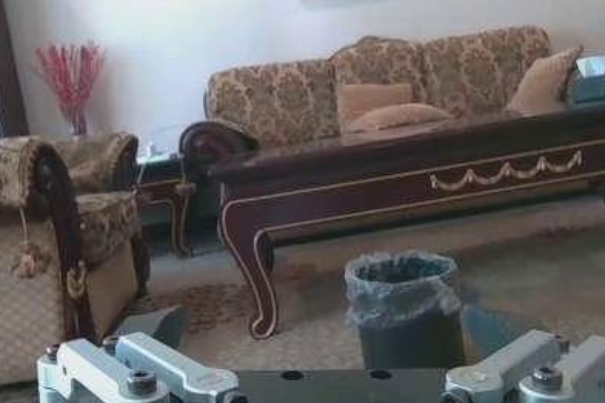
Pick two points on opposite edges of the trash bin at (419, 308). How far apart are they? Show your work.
Real size ≈ 22.7 cm
Edges: (349, 314), (461, 306)
Size in the image = √((461 - 349)² + (314 - 306)²) = 112 px
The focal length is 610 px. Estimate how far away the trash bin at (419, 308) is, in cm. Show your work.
Depth = focal length · real size / size in the image = 610 · 22.7 / 112 = 123.6 cm
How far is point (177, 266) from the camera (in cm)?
292.6
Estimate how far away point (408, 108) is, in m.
3.074
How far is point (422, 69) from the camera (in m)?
3.616
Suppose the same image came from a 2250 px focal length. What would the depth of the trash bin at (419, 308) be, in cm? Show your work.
Depth = focal length · real size / size in the image = 2250 · 22.7 / 112 = 456.0 cm
